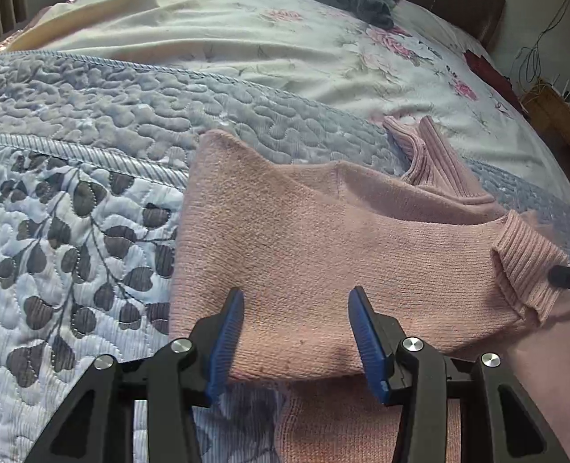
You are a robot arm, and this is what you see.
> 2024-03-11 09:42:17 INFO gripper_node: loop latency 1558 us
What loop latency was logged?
1558 us
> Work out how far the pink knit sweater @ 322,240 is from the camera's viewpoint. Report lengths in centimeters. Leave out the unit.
16.2
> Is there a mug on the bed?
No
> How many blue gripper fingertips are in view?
Two
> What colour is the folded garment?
Pink
